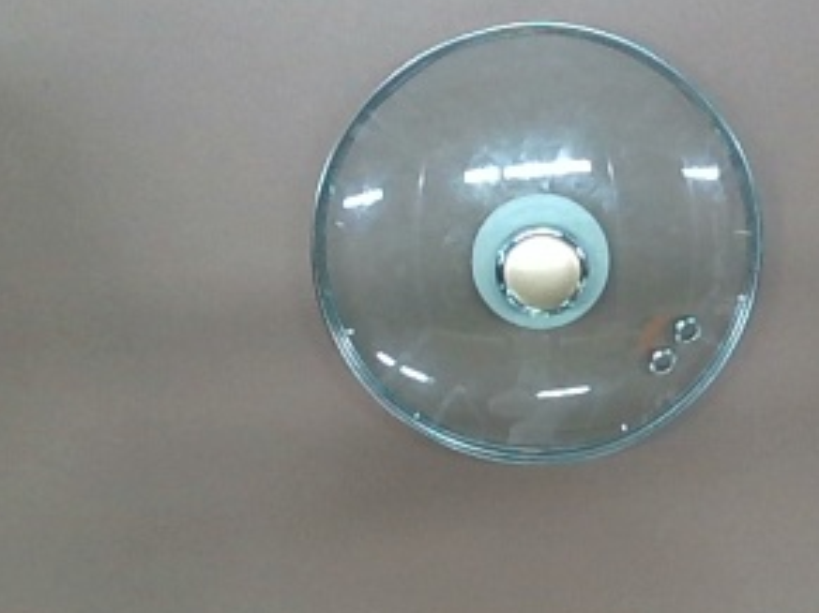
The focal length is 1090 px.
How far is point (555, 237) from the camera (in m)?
0.532
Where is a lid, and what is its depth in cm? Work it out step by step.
Pixel: (538, 226)
Opposite edges: (313, 241), (758, 241)
Apparent span = 758 - 313 = 445 px
Real span ≈ 23.8 cm
Distance from the camera = focal length · real span / apparent span = 1090 · 23.8 / 445 = 58.3 cm
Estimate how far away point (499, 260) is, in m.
0.544
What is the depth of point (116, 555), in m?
0.618
